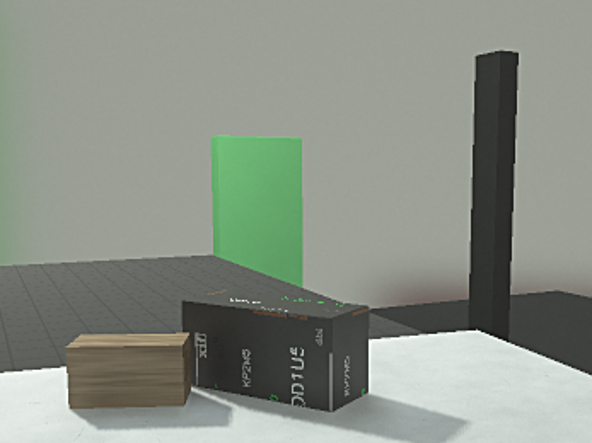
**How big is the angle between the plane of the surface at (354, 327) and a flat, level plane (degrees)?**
90

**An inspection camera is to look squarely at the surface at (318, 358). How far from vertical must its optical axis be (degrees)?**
90

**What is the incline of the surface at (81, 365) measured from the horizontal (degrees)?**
90

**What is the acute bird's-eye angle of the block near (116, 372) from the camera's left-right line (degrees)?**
1

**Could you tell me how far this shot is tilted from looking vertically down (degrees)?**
86

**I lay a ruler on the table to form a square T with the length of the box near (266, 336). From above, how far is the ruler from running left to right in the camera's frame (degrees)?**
56

